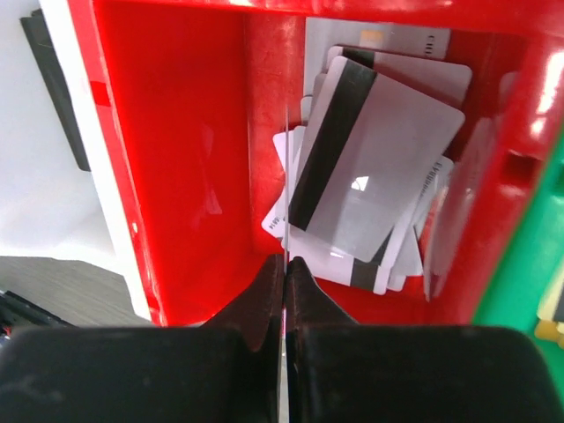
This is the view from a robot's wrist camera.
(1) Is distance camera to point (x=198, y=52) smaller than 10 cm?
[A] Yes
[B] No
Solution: B
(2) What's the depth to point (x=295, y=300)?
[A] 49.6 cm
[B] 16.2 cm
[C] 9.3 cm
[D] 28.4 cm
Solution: C
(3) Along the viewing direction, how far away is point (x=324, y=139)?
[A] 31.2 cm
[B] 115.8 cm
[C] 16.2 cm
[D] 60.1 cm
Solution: C
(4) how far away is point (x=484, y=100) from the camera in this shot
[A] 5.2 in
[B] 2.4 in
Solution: A
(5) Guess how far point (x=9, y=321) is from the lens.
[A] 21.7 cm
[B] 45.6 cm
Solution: B
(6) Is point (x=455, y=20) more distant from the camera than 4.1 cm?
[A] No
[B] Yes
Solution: B
